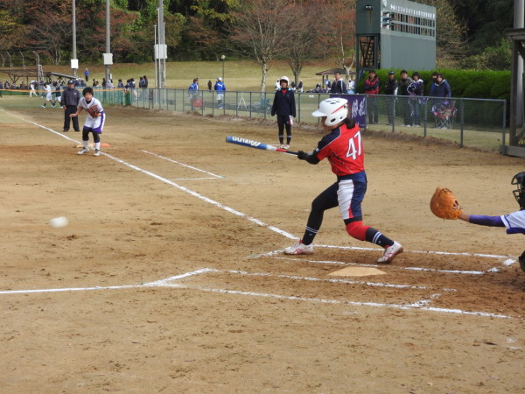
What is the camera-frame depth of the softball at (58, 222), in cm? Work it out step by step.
Edge pixels: (49, 224), (68, 220)
True span parallel to the image plane ≈ 18.4 cm
Apparent span = sqrt((68 - 49)^2 + (224 - 220)^2) = 19 px
Focal length ≈ 1210 px
Distance from the camera = focal length * true span / apparent span = 1210 * 18.4 / 19 = 1171.8 cm
